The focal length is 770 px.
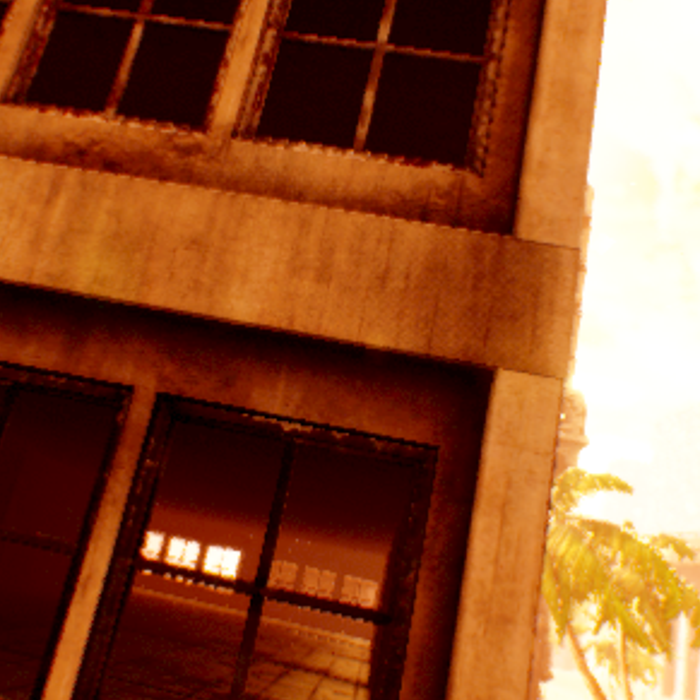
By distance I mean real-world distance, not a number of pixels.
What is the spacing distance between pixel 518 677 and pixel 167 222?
2623 millimetres

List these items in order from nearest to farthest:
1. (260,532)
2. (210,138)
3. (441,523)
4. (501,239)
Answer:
(441,523) → (501,239) → (210,138) → (260,532)

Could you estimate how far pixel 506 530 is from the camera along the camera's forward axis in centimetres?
336

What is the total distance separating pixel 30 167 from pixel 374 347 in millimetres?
2062

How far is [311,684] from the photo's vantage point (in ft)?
36.0

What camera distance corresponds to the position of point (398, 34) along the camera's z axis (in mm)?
6303

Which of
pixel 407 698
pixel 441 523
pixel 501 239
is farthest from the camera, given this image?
pixel 501 239

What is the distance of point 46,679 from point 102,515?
729 mm

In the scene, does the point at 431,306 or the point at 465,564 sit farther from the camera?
the point at 431,306

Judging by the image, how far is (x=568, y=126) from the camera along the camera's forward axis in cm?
396

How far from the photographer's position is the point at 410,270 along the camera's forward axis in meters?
3.73

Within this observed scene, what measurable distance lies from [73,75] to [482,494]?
6521 millimetres

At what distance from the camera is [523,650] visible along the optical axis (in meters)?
3.21

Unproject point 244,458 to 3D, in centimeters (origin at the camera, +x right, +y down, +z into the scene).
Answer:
(-140, 139, 1002)

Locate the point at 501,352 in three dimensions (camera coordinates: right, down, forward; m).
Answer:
(0.69, 0.00, 3.59)

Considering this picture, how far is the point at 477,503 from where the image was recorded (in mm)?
3399

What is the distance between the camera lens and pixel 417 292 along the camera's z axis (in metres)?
3.69

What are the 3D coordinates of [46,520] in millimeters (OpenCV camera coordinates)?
(-6432, 3579, 16088)

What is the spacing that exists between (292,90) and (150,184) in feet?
12.4

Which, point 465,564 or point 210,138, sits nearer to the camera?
point 465,564

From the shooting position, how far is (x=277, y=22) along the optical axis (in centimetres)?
443

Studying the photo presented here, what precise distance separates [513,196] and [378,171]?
2.32ft
